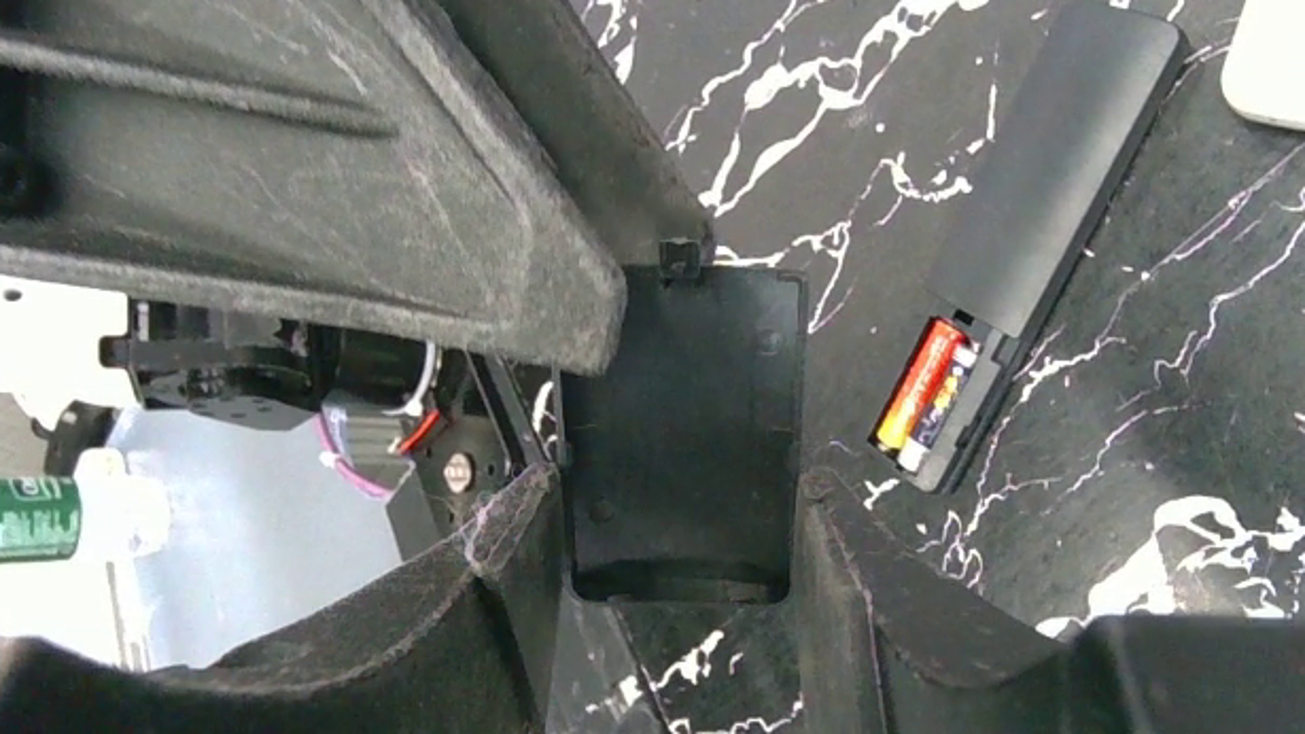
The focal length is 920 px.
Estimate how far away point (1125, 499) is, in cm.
25.4
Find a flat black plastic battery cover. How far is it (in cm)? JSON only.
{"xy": [688, 433], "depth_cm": 14.4}
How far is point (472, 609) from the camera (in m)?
0.089
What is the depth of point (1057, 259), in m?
0.264
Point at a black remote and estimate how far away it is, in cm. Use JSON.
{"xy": [1049, 177], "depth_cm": 26.8}
